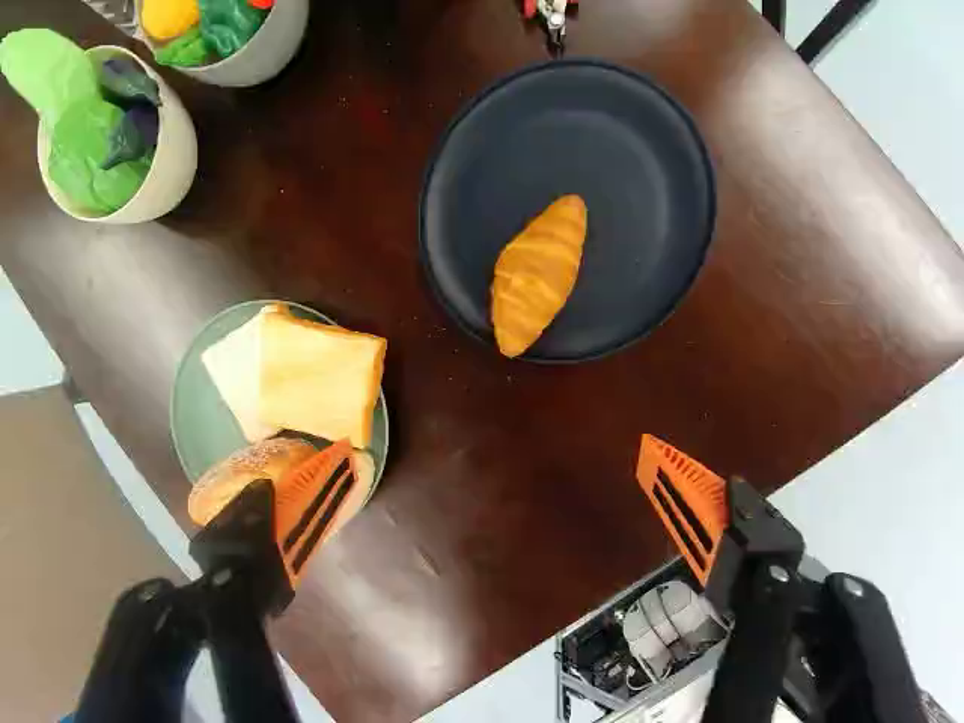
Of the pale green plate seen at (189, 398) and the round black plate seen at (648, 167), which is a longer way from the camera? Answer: the pale green plate
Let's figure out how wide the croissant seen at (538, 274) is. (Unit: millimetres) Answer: 66 mm
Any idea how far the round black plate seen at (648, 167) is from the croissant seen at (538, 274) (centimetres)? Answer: 14.0 cm
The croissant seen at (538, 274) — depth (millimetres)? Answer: 290 mm
